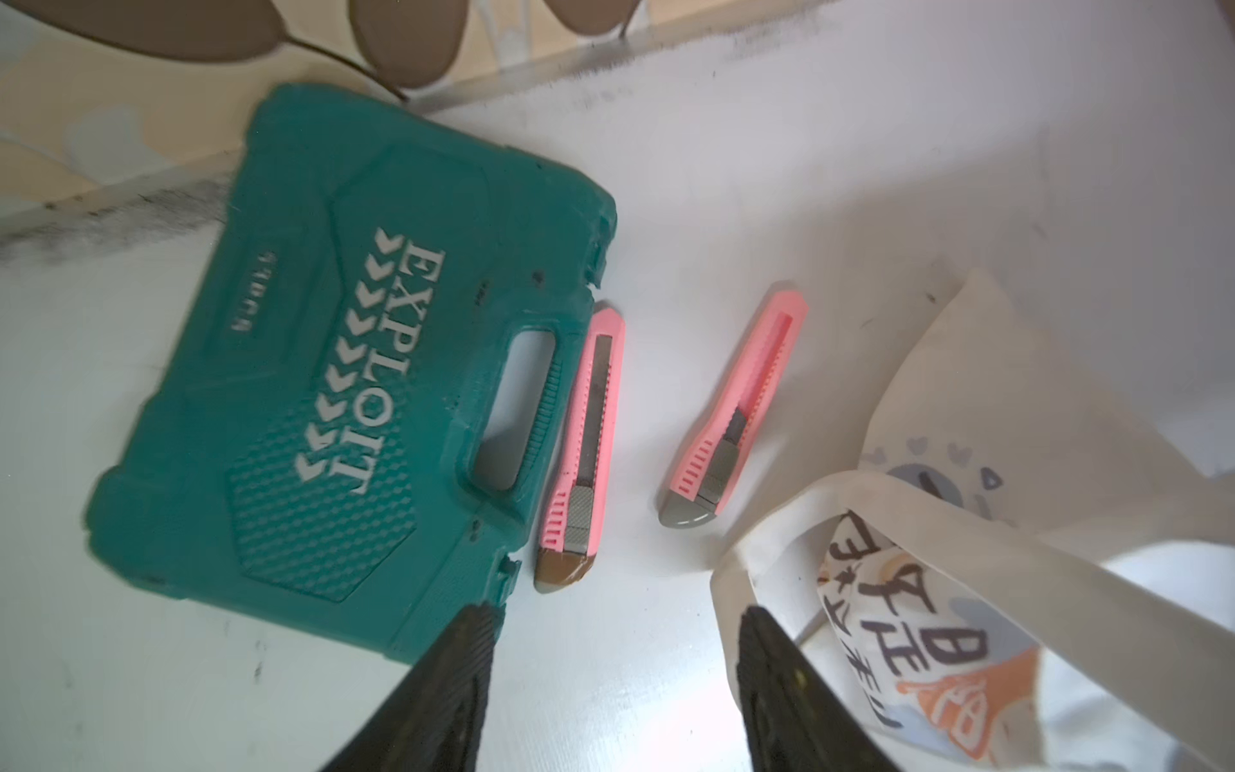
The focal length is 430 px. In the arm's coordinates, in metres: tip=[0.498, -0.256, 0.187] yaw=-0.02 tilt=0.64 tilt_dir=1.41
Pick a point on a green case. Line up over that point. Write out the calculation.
Green case: at (289, 502)
Spot straight below the gripper: (587, 526)
Offset right in the picture ≈ -0.140 m
Offset up in the picture ≈ 0.016 m
Picture right, in the arm's axes = (cos(yaw), sin(yaw)) = (cos(-0.02), sin(-0.02)) = (1.000, -0.020)
Picture up, in the arm's axes = (-sin(yaw), cos(yaw)) = (0.020, 1.000)
Move = offset right × picture right + offset up × picture up = -0.140 × (1.000, -0.020) + 0.016 × (0.020, 1.000) = (-0.140, 0.019) m
New position = tip + move = (0.498, -0.256) + (-0.140, 0.019) = (0.358, -0.237) m
Length of the move = √((-0.140)² + 0.019²) = 0.141 m
Lined up before the move (within 0.02 m)? 0.141 ≥ 0.02, so no
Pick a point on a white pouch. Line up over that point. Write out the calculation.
White pouch: at (923, 556)
Spot straight below the gripper: (587, 526)
Offset right in the picture ≈ 0.124 m
Offset up in the picture ≈ -0.001 m
Picture right, in the arm's axes = (cos(yaw), sin(yaw)) = (cos(-0.02), sin(-0.02)) = (1.000, -0.020)
Picture up, in the arm's axes = (-sin(yaw), cos(yaw)) = (0.020, 1.000)
Move = offset right × picture right + offset up × picture up = 0.124 × (1.000, -0.020) + (-0.001) × (0.020, 1.000) = (0.124, -0.003) m
New position = tip + move = (0.498, -0.256) + (0.124, -0.003) = (0.622, -0.259) m
Length of the move = √(0.124² + (-0.003)²) = 0.124 m
Lined up before the move (within 0.02 m)? 0.124 ≥ 0.02, so no
